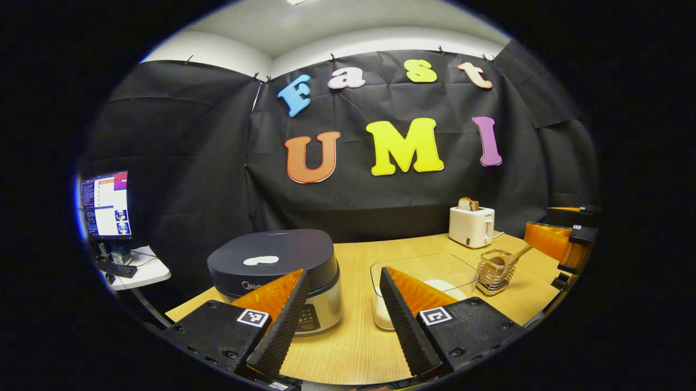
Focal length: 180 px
[request] From where this photo was taken, how far away is the spot at (232, 271)?
[reply] 0.168 m.
[request] How far away does the spot at (246, 114) sit from the point where this was shot?
[reply] 0.941 m.
[request] Along the viewing direction, how far away is the spot at (392, 143)?
[reply] 0.783 m.
[request] Estimate the camera's range to the spot at (448, 85).
[reply] 0.667 m.
[request] Depth reading at the spot at (417, 234)?
[reply] 0.788 m.
